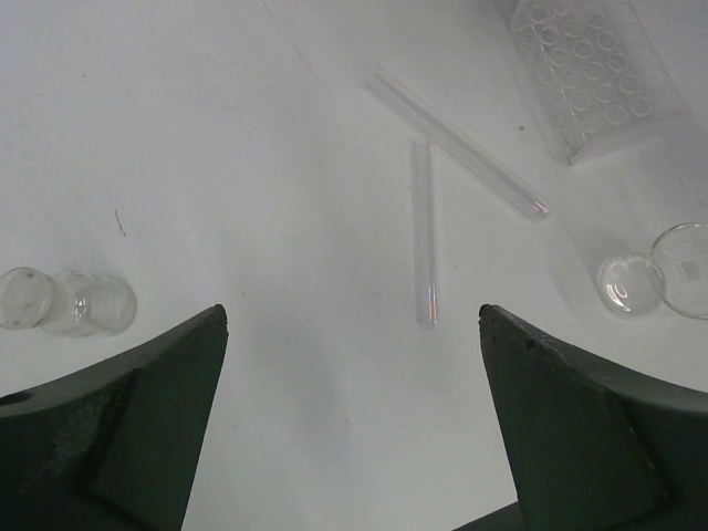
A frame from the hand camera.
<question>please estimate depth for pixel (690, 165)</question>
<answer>328 millimetres</answer>
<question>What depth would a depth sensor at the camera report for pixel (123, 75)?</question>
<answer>378 millimetres</answer>
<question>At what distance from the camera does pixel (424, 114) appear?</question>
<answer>352 millimetres</answer>
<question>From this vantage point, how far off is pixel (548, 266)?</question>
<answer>323 millimetres</answer>
